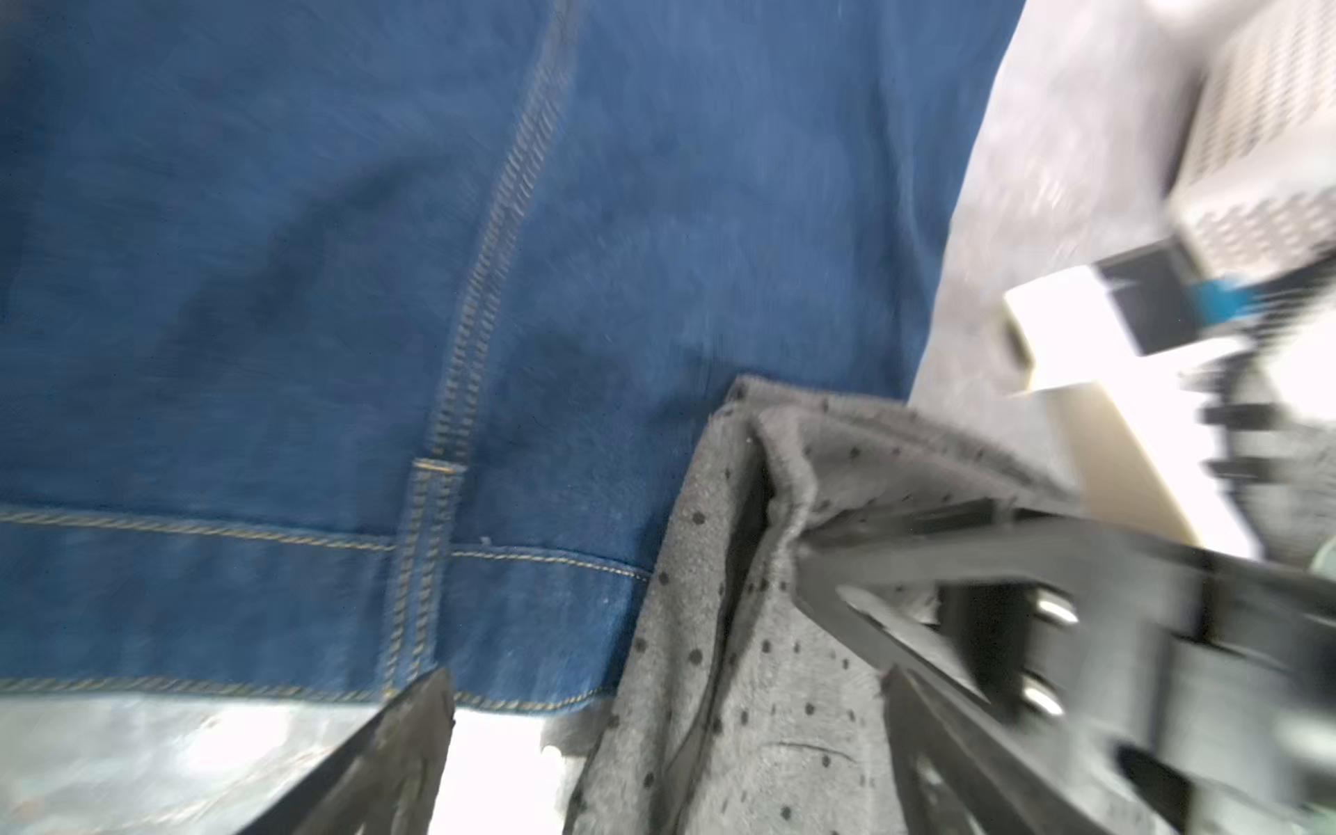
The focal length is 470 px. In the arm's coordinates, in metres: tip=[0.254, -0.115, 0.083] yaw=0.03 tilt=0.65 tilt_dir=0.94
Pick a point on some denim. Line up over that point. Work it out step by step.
Denim: pixel (406, 256)
Where the gripper would land: (590, 600)
Gap right in the image ~ -0.052 m
Gap up in the image ~ 0.098 m
Image right, in the arm's axes = (cos(yaw), sin(yaw)) = (cos(0.03), sin(0.03)) = (1.000, 0.030)
Image up, in the arm's axes = (-sin(yaw), cos(yaw)) = (-0.030, 1.000)
Move = gap right * image right + gap up * image up = -0.052 * (1.000, 0.030) + 0.098 * (-0.030, 1.000) = (-0.055, 0.096) m
Goal = tip + move = (0.254, -0.115) + (-0.055, 0.096) = (0.199, -0.019) m
Length of the move = sqrt((-0.055)**2 + 0.096**2) = 0.111 m
Lined up already (within 0.02 m)? 0.111 >= 0.02, so no
